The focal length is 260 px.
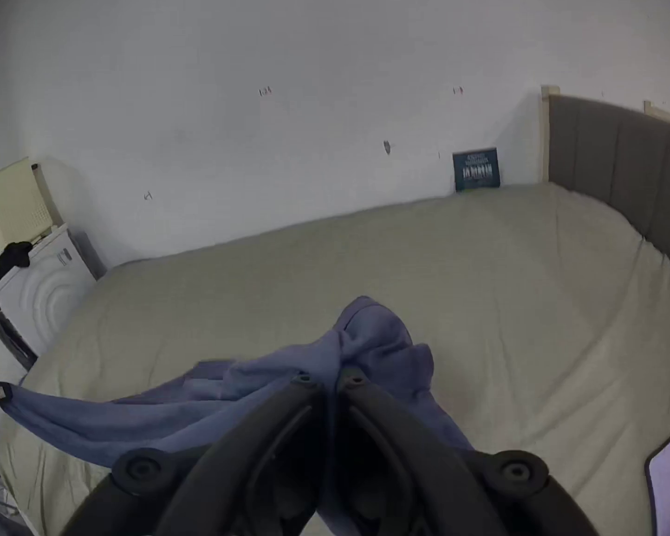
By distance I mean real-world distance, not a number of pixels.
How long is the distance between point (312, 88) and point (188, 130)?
1.530ft

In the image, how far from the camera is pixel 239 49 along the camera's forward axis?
0.610 metres

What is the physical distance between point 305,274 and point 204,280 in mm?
327

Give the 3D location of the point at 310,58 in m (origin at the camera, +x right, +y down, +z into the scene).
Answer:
(-0.076, -0.637, 0.635)

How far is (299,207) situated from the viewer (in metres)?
0.919

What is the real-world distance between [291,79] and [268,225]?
52.7 cm

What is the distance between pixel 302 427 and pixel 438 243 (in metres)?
0.569

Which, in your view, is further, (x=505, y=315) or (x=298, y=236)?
(x=298, y=236)

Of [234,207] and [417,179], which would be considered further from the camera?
[234,207]

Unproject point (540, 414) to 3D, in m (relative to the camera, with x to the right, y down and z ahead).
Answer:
(0.252, 0.186, 0.229)

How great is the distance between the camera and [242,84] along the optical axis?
679mm

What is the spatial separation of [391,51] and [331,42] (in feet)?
0.612

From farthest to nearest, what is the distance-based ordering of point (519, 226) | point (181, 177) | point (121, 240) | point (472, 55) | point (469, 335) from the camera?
point (121, 240) > point (181, 177) > point (472, 55) > point (519, 226) > point (469, 335)

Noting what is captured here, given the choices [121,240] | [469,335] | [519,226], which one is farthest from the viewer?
[121,240]

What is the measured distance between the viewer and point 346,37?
0.594m

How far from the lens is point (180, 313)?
60.0cm

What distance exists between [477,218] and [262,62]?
794mm

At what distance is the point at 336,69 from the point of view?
2.150 feet

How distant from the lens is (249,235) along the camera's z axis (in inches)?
38.96

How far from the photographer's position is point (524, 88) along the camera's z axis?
0.615 metres

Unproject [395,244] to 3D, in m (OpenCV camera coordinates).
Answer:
(0.146, -0.057, 0.623)

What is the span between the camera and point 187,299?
65.2cm

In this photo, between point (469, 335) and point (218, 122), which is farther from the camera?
point (218, 122)
